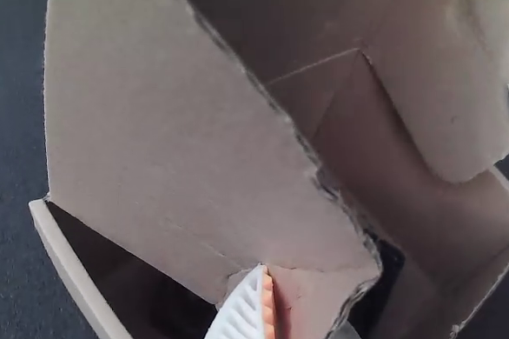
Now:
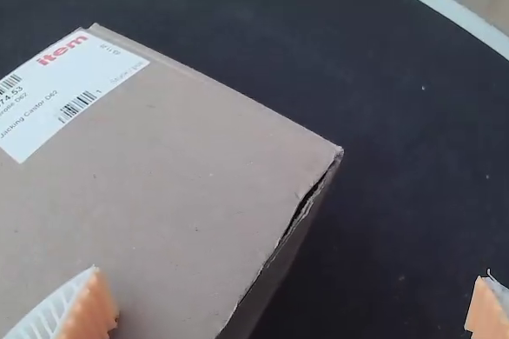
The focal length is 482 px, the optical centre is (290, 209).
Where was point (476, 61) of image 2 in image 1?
out of view
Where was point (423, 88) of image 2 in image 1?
out of view
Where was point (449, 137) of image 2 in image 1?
out of view
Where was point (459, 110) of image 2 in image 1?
out of view
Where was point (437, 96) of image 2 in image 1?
out of view
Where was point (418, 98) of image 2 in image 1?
out of view
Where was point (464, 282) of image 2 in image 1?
out of view
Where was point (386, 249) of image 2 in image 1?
out of view
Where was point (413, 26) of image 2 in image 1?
out of view
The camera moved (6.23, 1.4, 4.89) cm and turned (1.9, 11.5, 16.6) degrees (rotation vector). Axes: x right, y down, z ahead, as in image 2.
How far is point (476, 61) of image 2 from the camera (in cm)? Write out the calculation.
In image 1: out of view, so can't triangulate
Depth: about 46.3 cm
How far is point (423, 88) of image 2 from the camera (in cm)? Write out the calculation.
In image 1: out of view, so can't triangulate
Depth: about 38.8 cm
